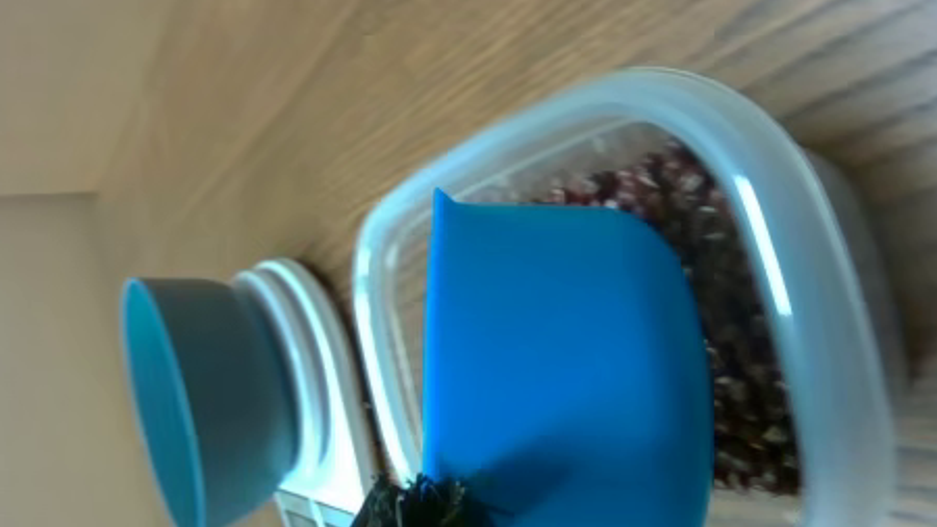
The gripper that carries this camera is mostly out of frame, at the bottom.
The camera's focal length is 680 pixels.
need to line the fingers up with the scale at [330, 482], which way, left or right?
Left

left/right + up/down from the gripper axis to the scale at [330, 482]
0.071 metres left, 0.218 metres down

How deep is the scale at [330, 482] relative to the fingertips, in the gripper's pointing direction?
0.253 metres

